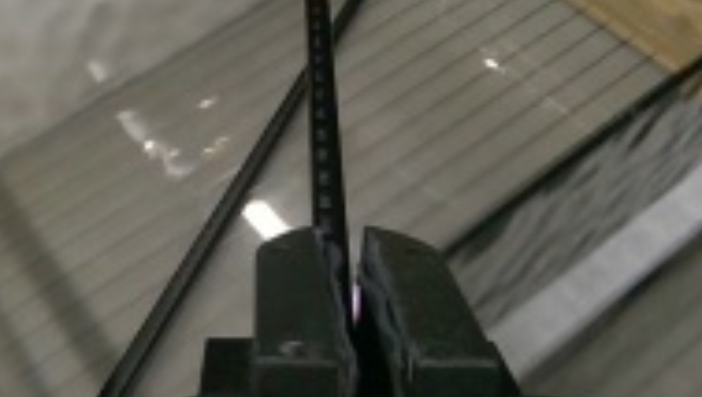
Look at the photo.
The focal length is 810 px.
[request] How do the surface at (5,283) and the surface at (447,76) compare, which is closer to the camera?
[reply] The surface at (5,283).
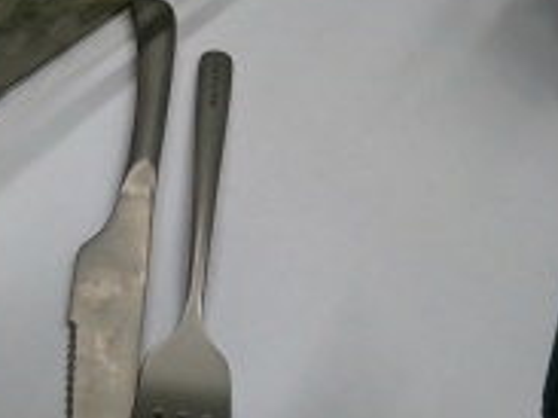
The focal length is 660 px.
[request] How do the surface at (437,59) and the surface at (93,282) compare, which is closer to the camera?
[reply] The surface at (93,282).
